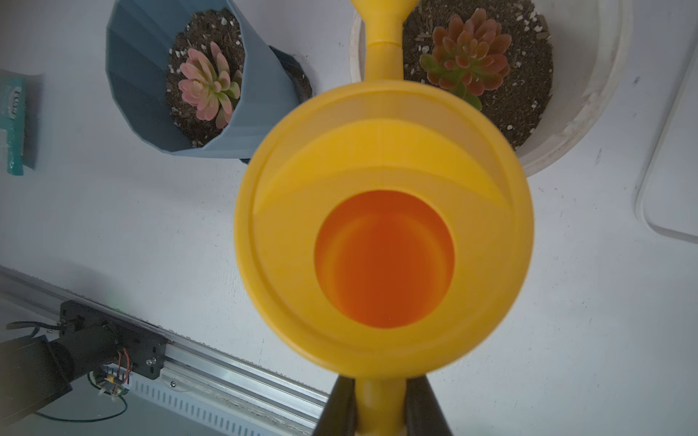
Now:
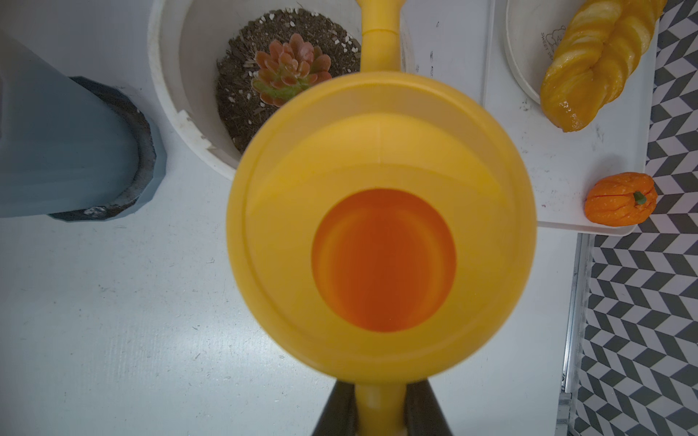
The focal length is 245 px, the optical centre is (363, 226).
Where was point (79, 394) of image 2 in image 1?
[235, 293]
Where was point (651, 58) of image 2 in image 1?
out of view
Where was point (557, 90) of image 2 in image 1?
out of view
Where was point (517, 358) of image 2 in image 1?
[641, 402]
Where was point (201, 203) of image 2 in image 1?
hidden
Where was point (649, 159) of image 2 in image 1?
out of view
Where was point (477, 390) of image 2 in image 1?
[576, 417]
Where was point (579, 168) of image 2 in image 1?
out of view
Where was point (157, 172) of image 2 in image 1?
hidden
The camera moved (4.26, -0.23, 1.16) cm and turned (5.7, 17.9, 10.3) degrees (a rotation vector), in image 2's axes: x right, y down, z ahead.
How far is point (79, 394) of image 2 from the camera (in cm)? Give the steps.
Same point in image 1: (235, 293)
Lens distortion: small, but non-square pixels can throw off triangulation
Depth ≈ 26.7 cm
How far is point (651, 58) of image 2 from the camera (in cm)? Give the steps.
Same point in image 1: out of view, so can't triangulate
Depth ≈ 36.4 cm
